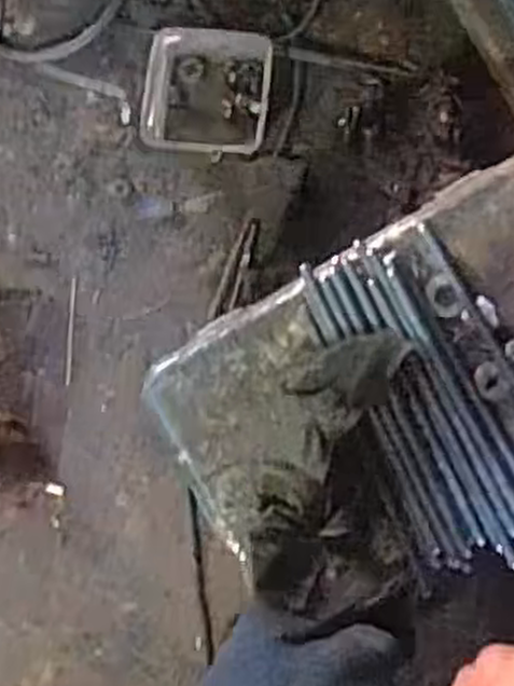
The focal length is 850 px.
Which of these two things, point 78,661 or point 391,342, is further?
point 78,661

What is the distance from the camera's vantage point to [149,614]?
128.5cm

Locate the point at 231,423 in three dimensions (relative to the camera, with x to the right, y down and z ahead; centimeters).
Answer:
(-2.5, 7.9, 86.7)

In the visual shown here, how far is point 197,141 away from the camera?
4.065 feet

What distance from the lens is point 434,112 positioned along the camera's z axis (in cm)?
121.2

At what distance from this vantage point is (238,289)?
125.2cm

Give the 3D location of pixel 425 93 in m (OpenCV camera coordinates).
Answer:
(0.248, -0.367, 1.211)

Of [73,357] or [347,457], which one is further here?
[73,357]

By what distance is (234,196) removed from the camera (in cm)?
124.7

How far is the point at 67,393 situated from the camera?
4.214ft

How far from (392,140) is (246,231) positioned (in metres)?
0.256

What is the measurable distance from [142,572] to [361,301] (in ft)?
2.080

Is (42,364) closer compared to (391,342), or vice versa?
(391,342)

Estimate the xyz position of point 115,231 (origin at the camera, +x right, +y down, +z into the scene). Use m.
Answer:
(-0.209, -0.167, 1.269)

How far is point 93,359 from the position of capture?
1.282 metres

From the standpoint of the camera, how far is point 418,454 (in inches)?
33.33

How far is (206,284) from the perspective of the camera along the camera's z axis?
4.115 feet

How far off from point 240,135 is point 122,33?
0.759ft

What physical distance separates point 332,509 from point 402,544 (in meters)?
0.077

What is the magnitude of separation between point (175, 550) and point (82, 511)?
0.146 m

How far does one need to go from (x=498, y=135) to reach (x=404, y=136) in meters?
0.136
